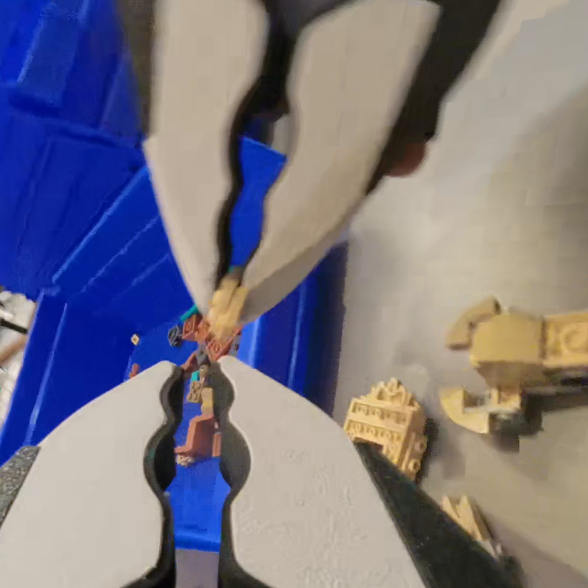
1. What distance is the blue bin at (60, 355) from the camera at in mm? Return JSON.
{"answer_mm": 434}
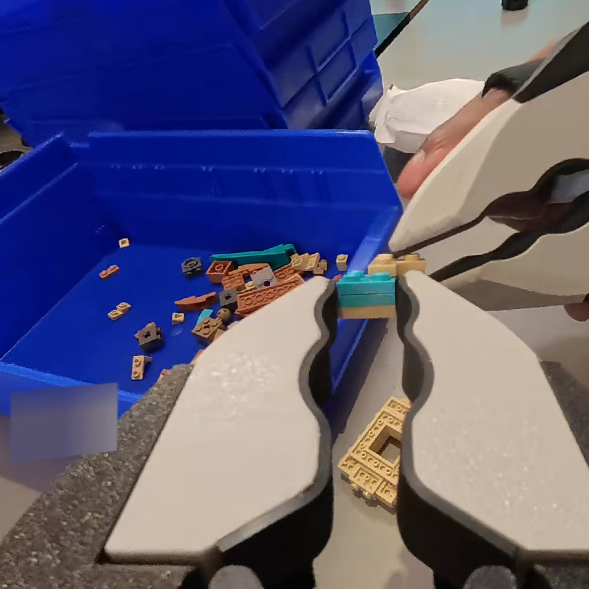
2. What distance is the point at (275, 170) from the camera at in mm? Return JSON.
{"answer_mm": 363}
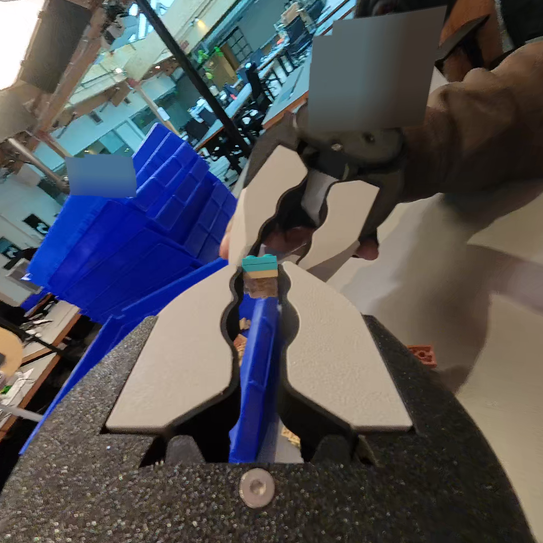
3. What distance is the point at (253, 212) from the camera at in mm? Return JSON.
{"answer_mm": 170}
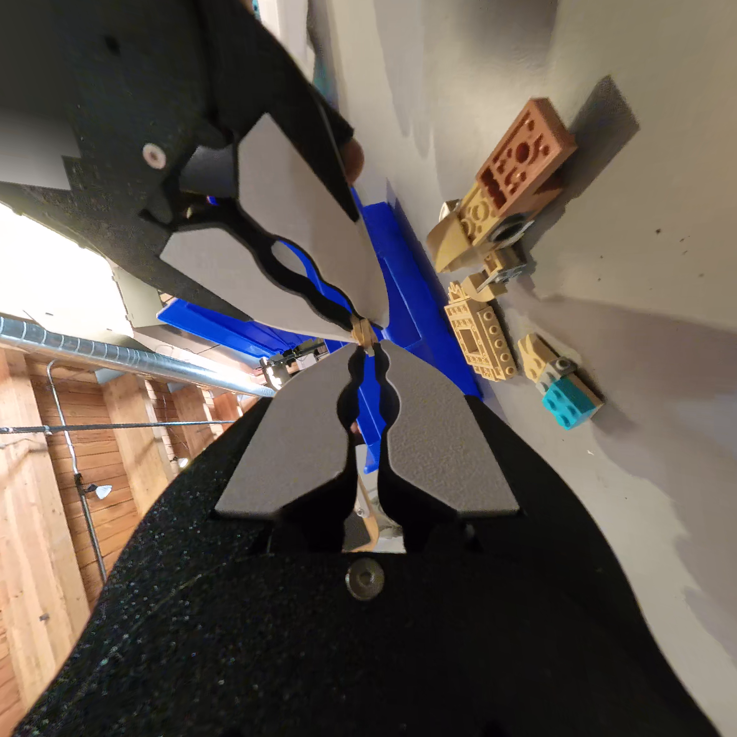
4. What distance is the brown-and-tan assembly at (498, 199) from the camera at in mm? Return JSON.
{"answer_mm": 97}
